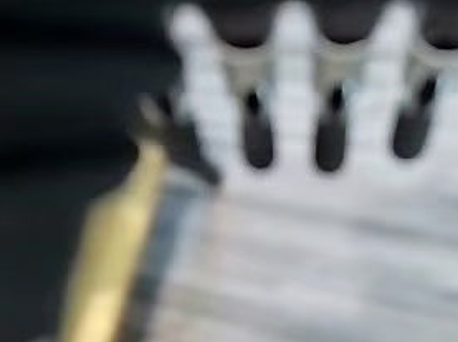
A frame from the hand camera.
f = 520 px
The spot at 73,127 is 535 millimetres above the floor.
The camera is 592 millimetres above the floor.
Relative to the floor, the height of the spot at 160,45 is 534 millimetres.
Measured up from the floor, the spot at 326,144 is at 441 millimetres.
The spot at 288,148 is 0 millimetres above the floor.
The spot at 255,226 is 0 millimetres above the floor.
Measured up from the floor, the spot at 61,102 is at 539 millimetres.
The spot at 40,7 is 549 millimetres above the floor.
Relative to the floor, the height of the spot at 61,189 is 530 millimetres.
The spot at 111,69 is 538 millimetres above the floor.
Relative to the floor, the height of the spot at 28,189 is 534 millimetres.
